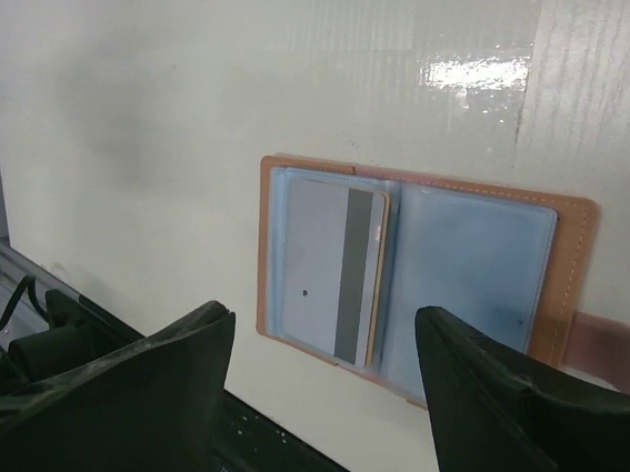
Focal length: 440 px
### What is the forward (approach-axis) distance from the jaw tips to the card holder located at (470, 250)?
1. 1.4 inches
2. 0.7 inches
1

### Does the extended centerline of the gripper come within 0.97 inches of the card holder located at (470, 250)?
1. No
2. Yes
1

